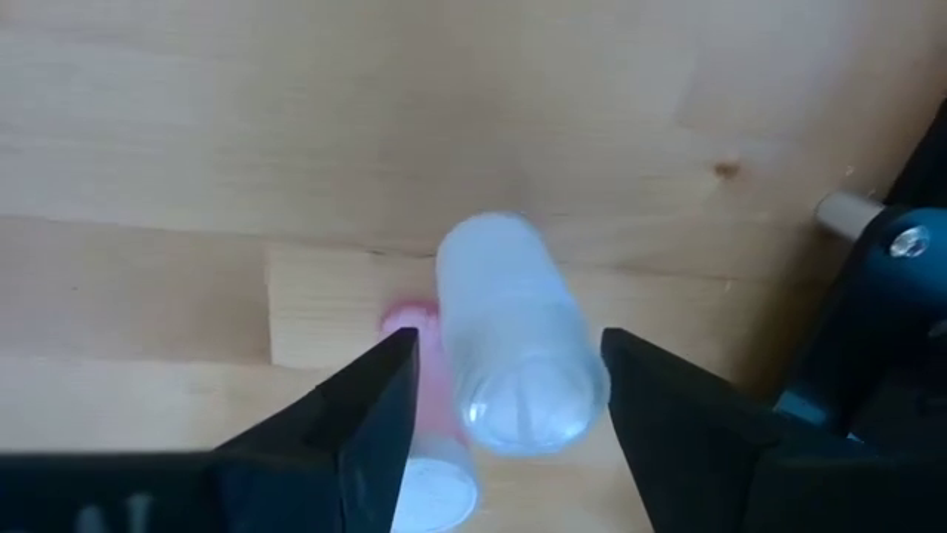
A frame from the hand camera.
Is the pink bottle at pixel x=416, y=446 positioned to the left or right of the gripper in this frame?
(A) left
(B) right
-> A
